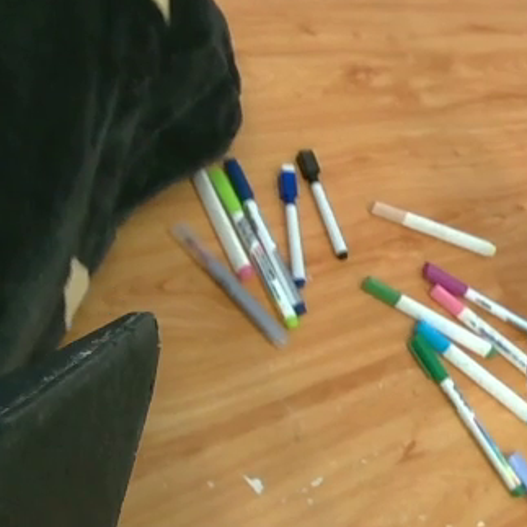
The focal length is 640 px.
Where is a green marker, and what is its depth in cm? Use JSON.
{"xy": [425, 354], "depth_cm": 49.6}
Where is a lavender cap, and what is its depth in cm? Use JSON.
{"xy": [436, 274], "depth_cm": 54.0}
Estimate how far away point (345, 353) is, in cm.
47.9
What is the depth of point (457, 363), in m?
0.507
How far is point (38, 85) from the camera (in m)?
0.287
